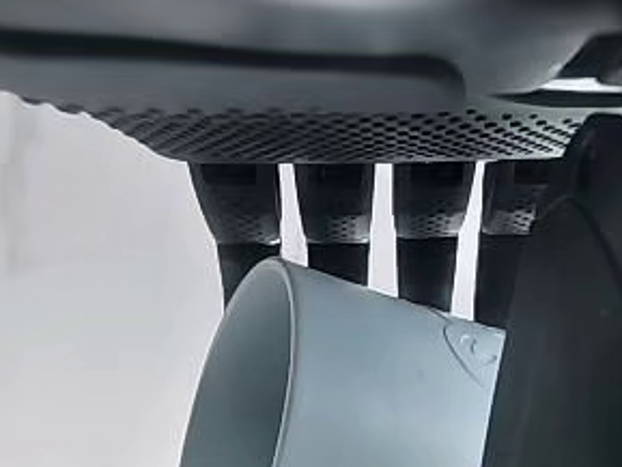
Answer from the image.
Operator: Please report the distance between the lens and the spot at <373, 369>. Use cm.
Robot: 10.4 cm.
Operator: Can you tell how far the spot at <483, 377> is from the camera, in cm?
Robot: 10.5 cm.
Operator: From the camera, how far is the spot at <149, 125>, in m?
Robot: 0.087 m.
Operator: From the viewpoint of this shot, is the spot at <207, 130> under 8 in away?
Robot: Yes.
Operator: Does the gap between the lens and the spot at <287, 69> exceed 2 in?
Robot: Yes.
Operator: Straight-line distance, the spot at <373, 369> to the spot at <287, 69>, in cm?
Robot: 5.6 cm.
